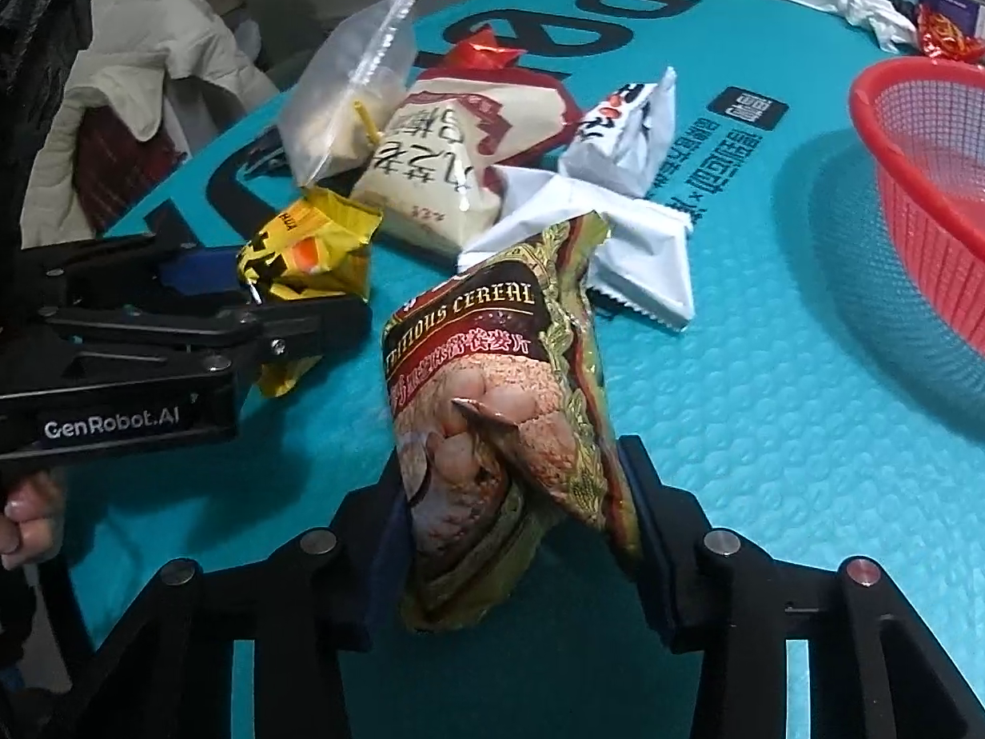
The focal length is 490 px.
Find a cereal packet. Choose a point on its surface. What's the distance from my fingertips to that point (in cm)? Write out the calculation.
Where the fingertips would meet: at (524, 454), depth ≈ 12.9 cm
Cereal packet: at (492, 373), depth ≈ 9.3 cm
Forward = object depth − fingertip depth = 9.3 − 12.9 = -3.6 cm
Right of the fingertips ≈ -0.6 cm
Down from the fingertips ≈ -2.6 cm
Straight-line distance = √(forward² + right² + down²) = √((-3.6)² + (-0.6)² + (-2.6)²) = 4.5 cm
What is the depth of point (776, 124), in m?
0.22
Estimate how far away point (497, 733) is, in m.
0.09
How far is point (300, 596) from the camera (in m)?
0.06
